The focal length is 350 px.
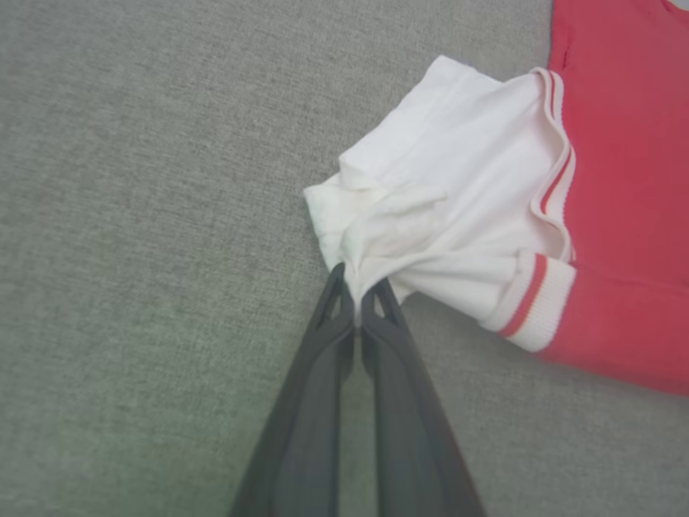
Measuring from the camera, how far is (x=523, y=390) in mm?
121

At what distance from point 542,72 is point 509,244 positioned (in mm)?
88

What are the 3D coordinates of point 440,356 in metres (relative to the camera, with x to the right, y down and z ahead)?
(0.032, 0.033, 0.119)

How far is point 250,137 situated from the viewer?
0.425ft

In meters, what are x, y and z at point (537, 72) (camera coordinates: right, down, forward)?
(0.088, -0.085, 0.150)

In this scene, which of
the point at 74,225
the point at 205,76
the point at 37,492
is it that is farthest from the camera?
the point at 205,76

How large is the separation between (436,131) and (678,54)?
21.4cm

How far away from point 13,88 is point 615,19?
318 mm

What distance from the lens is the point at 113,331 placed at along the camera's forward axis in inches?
4.14

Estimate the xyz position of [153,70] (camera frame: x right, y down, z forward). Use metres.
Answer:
(-0.073, -0.071, 0.133)

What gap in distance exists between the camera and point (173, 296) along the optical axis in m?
0.11

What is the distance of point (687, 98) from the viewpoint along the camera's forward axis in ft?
0.61

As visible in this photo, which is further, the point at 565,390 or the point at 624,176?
the point at 624,176

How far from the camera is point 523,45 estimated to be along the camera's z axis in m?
0.18

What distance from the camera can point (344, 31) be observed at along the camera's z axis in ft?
0.52

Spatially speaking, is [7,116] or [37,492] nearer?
[37,492]

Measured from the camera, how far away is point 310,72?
145 mm

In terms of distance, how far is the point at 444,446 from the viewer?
0.185 ft

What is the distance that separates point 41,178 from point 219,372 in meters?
0.09

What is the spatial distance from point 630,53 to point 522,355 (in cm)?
20.8

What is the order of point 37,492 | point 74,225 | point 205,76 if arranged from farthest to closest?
1. point 205,76
2. point 74,225
3. point 37,492

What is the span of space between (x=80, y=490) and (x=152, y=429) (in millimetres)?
22
